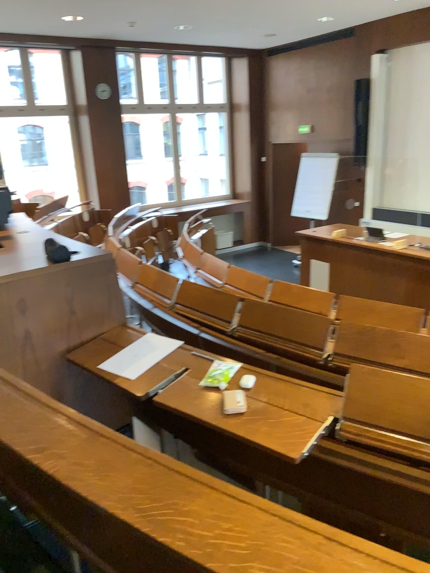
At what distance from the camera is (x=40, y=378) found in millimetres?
2035

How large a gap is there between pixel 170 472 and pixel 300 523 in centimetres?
25

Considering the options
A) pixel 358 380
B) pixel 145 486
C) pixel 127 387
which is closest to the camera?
pixel 145 486

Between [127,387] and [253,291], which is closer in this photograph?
[127,387]

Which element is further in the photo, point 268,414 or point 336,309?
point 336,309

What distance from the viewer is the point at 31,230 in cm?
272

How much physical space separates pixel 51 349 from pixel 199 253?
2.71m

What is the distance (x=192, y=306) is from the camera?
2.96 meters

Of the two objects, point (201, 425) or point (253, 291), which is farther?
point (253, 291)

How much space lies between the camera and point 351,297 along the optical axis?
319cm

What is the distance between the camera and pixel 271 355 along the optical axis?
8.63 feet

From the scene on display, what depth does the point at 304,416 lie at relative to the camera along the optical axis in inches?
58.0

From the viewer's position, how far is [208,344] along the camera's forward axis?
3061mm

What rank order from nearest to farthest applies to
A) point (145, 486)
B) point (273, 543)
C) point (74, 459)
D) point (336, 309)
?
point (273, 543)
point (145, 486)
point (74, 459)
point (336, 309)

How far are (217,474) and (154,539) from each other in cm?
145

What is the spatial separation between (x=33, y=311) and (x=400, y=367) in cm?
153

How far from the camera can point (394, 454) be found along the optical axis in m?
1.36

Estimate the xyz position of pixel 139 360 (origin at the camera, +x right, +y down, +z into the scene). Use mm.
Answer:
(-304, 325, 1931)

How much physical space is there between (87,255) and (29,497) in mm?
1045

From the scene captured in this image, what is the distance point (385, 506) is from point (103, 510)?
3.29 ft

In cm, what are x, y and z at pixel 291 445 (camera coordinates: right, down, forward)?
(22, 47, 135)

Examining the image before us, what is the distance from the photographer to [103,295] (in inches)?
85.4

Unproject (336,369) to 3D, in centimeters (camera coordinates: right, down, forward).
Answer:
(59, 43, 233)
